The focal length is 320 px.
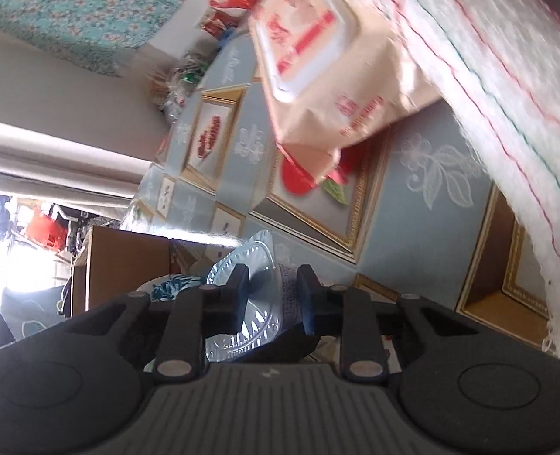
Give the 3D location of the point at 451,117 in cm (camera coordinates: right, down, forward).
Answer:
(10.2, -6.2, 16.5)

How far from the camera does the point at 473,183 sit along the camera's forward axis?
0.498 ft

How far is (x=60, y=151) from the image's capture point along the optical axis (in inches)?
52.37

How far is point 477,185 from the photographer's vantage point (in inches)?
5.91

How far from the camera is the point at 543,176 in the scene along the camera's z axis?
8.3cm

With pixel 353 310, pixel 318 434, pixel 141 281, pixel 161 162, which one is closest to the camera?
pixel 318 434

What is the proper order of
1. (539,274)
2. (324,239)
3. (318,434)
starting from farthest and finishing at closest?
(324,239) > (539,274) > (318,434)

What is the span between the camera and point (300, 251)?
253 millimetres

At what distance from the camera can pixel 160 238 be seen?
45.2cm

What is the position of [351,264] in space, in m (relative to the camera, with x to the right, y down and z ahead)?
(0.048, 0.025, 0.213)

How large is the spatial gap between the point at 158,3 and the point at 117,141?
29.38 inches

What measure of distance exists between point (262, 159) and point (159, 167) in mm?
322

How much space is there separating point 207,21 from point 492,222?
1.70m

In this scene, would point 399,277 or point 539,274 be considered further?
point 399,277

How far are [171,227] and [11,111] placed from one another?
1425 millimetres

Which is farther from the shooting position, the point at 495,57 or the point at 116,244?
the point at 116,244

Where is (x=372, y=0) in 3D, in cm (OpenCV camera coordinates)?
(5.2, -12.2, 14.0)

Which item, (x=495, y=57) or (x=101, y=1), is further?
(x=101, y=1)

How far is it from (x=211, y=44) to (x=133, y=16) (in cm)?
46.5

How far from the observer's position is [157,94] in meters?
1.64

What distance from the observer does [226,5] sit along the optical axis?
1200 mm

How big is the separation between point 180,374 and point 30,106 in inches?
70.10

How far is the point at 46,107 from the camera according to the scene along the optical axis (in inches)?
49.10
